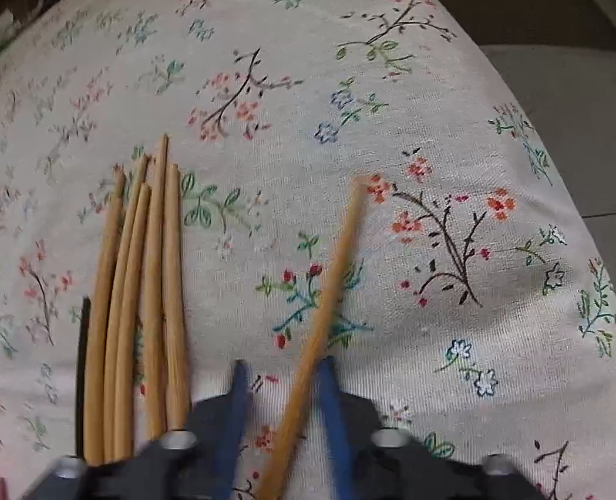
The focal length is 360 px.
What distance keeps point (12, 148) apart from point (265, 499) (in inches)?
11.89

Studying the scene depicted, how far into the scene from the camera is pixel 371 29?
0.150 m

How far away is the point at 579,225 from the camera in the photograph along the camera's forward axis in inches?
4.94

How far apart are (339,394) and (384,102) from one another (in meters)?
0.113

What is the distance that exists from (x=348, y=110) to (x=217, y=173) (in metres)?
0.062

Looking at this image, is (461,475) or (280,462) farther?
(280,462)

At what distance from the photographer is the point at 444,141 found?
0.423 ft

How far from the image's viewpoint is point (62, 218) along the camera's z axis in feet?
0.564

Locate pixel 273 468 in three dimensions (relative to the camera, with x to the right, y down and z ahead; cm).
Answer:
(-1.1, 7.7, 11.2)

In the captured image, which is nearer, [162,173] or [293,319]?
[293,319]

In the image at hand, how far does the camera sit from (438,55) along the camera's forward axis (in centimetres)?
13.8

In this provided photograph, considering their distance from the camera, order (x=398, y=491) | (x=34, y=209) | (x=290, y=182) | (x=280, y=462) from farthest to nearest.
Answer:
1. (x=34, y=209)
2. (x=290, y=182)
3. (x=280, y=462)
4. (x=398, y=491)

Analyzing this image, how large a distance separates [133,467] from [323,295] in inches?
3.27

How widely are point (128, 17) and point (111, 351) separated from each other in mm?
236

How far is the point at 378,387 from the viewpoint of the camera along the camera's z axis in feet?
0.373

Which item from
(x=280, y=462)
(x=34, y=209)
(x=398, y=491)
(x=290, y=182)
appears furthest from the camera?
(x=34, y=209)

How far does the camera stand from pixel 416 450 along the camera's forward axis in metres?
0.069

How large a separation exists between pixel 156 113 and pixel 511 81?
53.2cm

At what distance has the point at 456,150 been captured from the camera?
0.417 feet

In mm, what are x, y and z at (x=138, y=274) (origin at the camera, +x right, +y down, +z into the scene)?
(-75, 10, 149)

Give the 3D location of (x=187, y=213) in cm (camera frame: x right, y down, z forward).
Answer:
(-5.2, -1.6, 15.0)

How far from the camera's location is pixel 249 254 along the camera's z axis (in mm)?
138

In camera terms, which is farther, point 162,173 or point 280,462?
point 162,173
